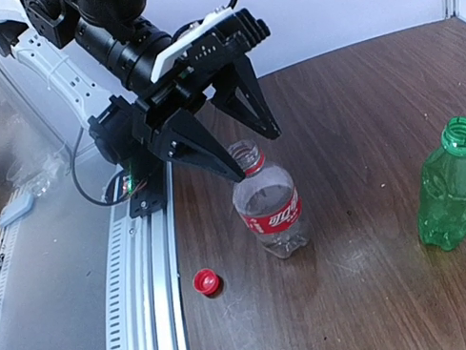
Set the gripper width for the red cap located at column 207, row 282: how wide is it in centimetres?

about 3.1 cm

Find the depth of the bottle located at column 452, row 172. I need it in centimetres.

about 23.5 cm

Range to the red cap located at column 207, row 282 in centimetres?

about 37.7 cm

